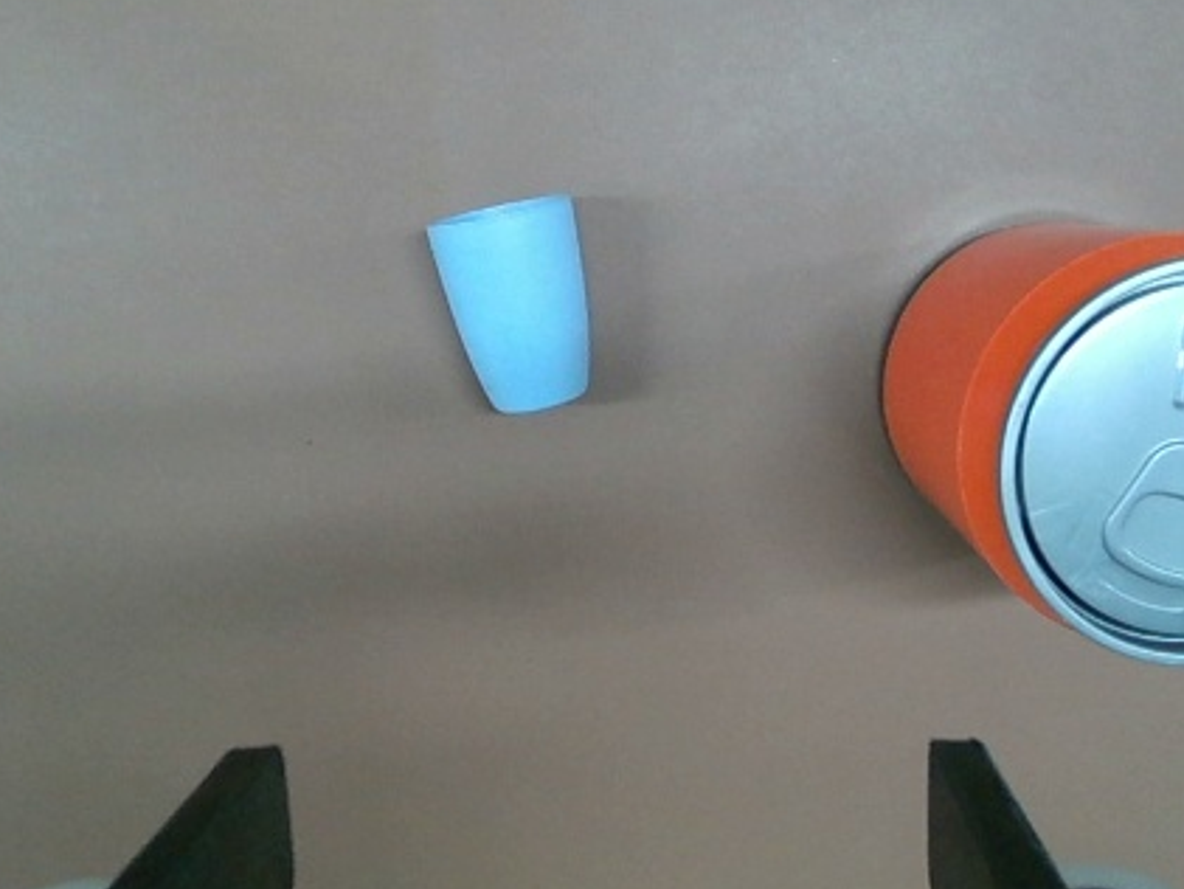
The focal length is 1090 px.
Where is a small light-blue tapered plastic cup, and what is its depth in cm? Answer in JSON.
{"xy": [510, 260], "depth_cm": 56.5}
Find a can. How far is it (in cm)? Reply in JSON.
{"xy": [1160, 423], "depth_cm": 42.4}
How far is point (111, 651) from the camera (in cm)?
65.2
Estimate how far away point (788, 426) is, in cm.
62.9
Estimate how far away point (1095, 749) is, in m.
0.66
